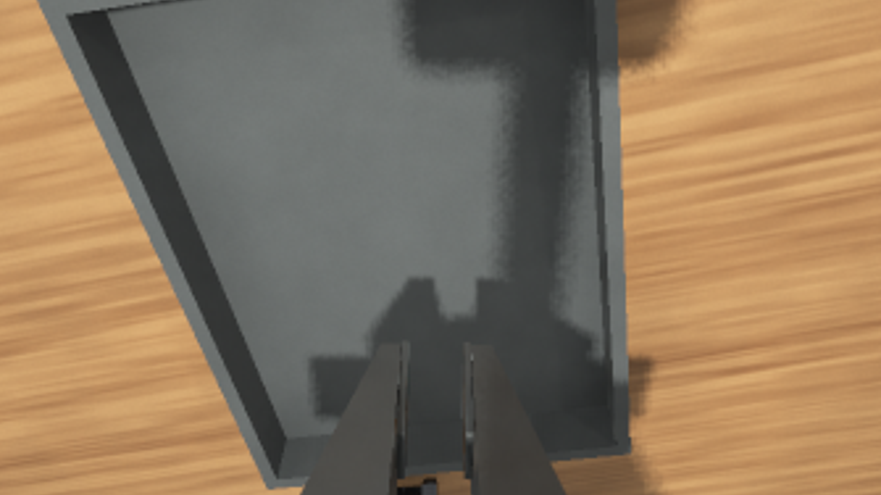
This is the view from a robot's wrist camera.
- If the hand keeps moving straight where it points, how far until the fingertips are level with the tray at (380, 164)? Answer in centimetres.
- 4.7 cm
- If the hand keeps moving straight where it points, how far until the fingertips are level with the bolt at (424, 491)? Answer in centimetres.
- 4.7 cm
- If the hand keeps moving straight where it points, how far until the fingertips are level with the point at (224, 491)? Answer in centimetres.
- 5.5 cm
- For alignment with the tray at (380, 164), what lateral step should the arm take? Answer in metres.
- Left: 0.015 m
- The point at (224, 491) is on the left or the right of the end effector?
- Left
